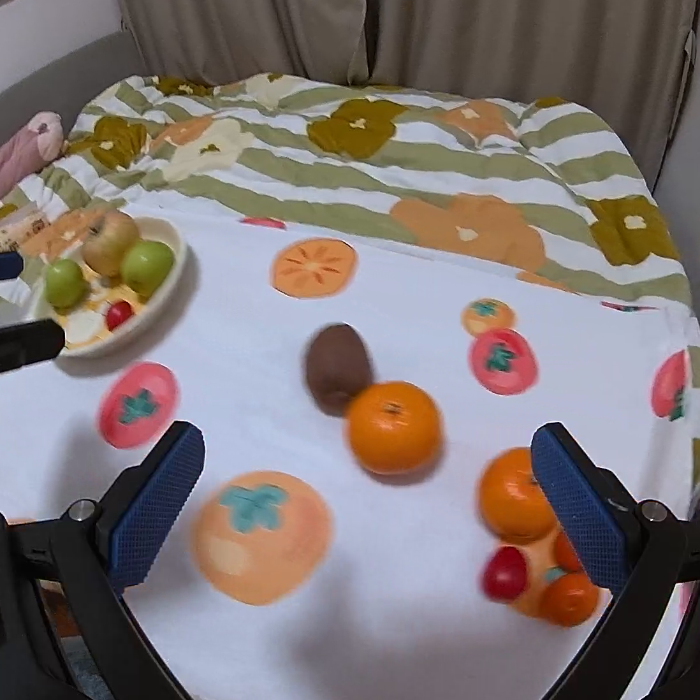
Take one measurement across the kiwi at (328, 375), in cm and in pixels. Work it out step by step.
Real size ~ 5.2 cm
Opposite edges: (311, 395), (361, 339)
Size in pixels = sqrt((361 - 311)**2 + (395 - 339)**2) = 75 px
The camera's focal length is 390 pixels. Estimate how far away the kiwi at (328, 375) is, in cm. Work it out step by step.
Depth = focal length * real size / size in pixels = 390 * 5.2 / 75 = 27.0 cm
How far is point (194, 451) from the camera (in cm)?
10.0
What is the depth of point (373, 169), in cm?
80.3
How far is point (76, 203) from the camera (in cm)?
82.2
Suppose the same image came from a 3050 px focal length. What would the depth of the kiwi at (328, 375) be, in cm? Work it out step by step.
Depth = focal length * real size / size in pixels = 3050 * 5.2 / 75 = 211.5 cm
